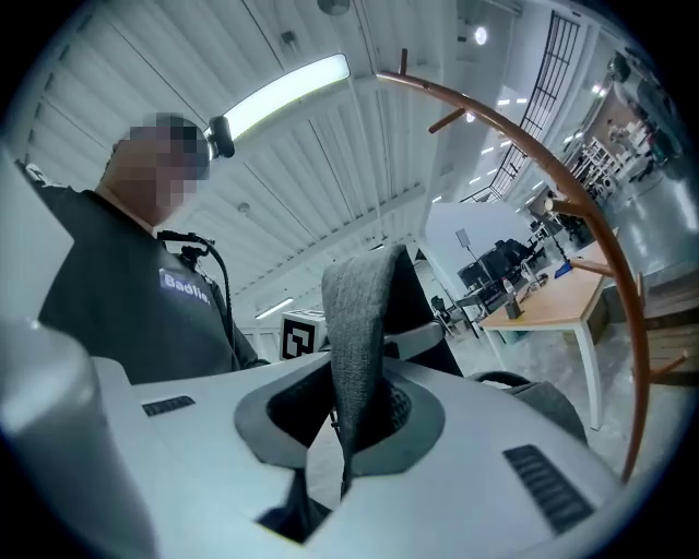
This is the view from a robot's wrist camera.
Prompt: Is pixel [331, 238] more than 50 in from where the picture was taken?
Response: yes

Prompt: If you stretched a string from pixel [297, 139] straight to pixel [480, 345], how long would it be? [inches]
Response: approximately 144.8 in

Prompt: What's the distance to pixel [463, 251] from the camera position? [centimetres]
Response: approximately 344.9 cm

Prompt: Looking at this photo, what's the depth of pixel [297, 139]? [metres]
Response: approximately 1.248 m

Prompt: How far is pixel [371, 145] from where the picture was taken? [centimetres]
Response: approximately 161.4 cm

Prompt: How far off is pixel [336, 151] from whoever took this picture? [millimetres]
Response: approximately 1524 mm

